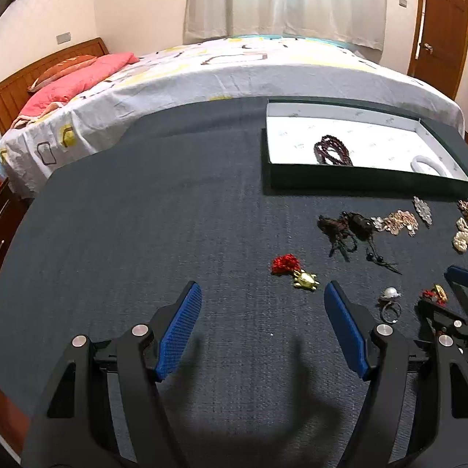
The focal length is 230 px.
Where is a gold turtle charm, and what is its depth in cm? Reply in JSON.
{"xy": [302, 279], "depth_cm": 17.6}
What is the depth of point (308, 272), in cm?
18.7
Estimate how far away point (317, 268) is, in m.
0.189
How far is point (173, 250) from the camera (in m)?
0.201
